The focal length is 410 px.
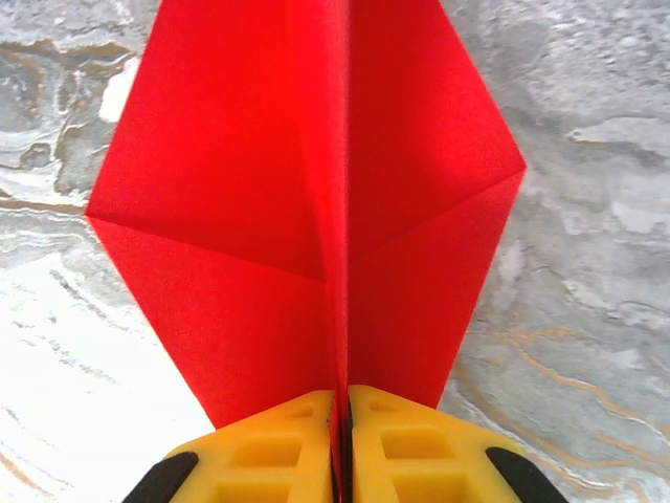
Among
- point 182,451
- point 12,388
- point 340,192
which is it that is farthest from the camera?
point 12,388

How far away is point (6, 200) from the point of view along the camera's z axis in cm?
11.3

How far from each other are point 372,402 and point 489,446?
0.96 inches

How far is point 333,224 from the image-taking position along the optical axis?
93 millimetres

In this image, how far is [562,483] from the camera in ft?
0.34

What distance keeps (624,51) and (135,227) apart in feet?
0.39

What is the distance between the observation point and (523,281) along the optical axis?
0.328 feet

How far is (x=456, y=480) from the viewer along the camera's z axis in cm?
5.8

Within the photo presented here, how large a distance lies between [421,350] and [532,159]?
0.05 m

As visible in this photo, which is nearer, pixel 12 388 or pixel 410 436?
pixel 410 436

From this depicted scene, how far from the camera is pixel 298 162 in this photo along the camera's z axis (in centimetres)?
9.5

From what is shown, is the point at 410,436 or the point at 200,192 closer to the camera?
the point at 410,436

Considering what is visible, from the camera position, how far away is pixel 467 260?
96 mm

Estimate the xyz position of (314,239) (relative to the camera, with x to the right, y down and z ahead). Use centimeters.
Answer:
(-0.5, -0.3, 9.5)

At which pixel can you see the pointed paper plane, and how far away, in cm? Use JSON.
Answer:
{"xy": [314, 178], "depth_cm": 9.4}

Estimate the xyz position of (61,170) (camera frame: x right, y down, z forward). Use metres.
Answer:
(-0.075, -0.022, 0.111)

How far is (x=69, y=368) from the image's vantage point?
0.12 meters

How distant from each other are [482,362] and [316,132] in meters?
0.07
